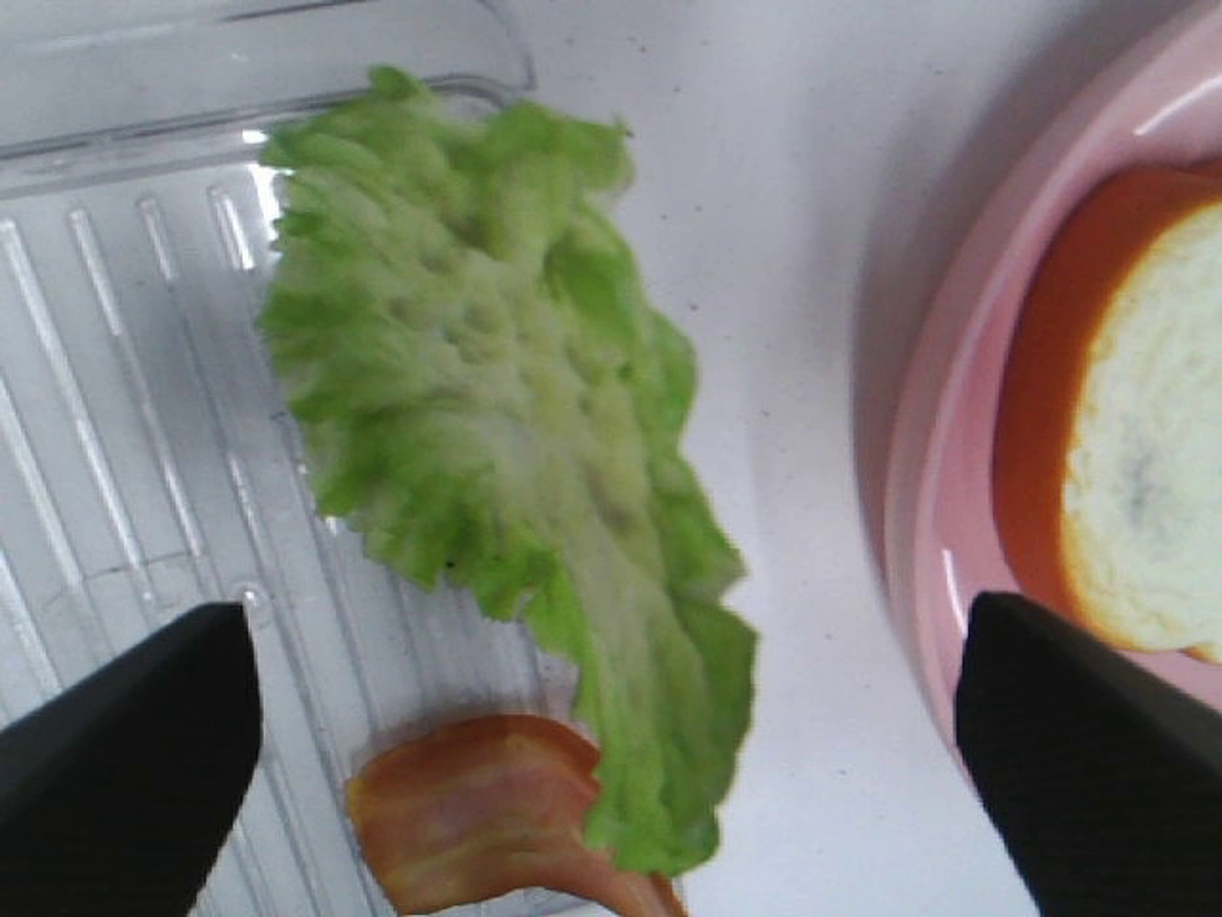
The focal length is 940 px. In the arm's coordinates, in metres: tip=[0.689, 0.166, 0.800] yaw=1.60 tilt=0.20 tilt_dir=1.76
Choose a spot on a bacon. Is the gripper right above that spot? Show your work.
Bacon: pixel (487, 831)
Going straight down, the gripper lands at: (606, 664)
Offset right in the image ≈ -0.010 m
Offset up in the image ≈ -0.080 m
Image right, in the arm's axes = (cos(yaw), sin(yaw)) = (cos(1.60), sin(1.60)) = (-0.029, 1.000)
Image up, in the arm's axes = (-sin(yaw), cos(yaw)) = (-1.000, -0.029)
Move = offset right × image right + offset up × image up = -0.010 × (-0.029, 1.000) + (-0.080) × (-1.000, -0.029) = (0.080, -0.008) m
Target = tip + move = (0.689, 0.166) + (0.080, -0.008) = (0.769, 0.158) m
Distance to move = √(0.080² + (-0.008)²) = 0.080 m
Lined up (within 0.02 m)? 0.080 ≥ 0.02, so no
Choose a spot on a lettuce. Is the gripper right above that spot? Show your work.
Lettuce: pixel (506, 495)
Going straight down, the gripper lands at: (606, 664)
Offset right in the image ≈ -0.007 m
Offset up in the image ≈ 0.002 m
Image right, in the arm's axes = (cos(yaw), sin(yaw)) = (cos(1.60), sin(1.60)) = (-0.029, 1.000)
Image up, in the arm's axes = (-sin(yaw), cos(yaw)) = (-1.000, -0.029)
Move = offset right × image right + offset up × image up = -0.007 × (-0.029, 1.000) + 0.002 × (-1.000, -0.029) = (-0.002, -0.007) m
Target = tip + move = (0.689, 0.166) + (-0.002, -0.007) = (0.687, 0.159) m
Distance to move = √((-0.002)² + (-0.007)²) = 0.007 m
Lined up (within 0.02 m)? 0.007 < 0.02, so yes
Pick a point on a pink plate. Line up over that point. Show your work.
Pink plate: pixel (938, 554)
Going straight down, the gripper lands at: (606, 664)
Offset right in the image ≈ 0.080 m
Offset up in the image ≈ -0.017 m (measured in the arm's xy plane; from this camera angle, the point appears above the landing spot)
Image right, in the arm's axes = (cos(yaw), sin(yaw)) = (cos(1.60), sin(1.60)) = (-0.029, 1.000)
Image up, in the arm's axes = (-sin(yaw), cos(yaw)) = (-1.000, -0.029)
Move = offset right × image right + offset up × image up = 0.080 × (-0.029, 1.000) + (-0.017) × (-1.000, -0.029) = (0.015, 0.080) m
Target = tip + move = (0.689, 0.166) + (0.015, 0.080) = (0.704, 0.246) m
Distance to move = √(0.015² + 0.080²) = 0.081 m
Already lined up (within 0.02 m)? 0.081 ≥ 0.02, so no
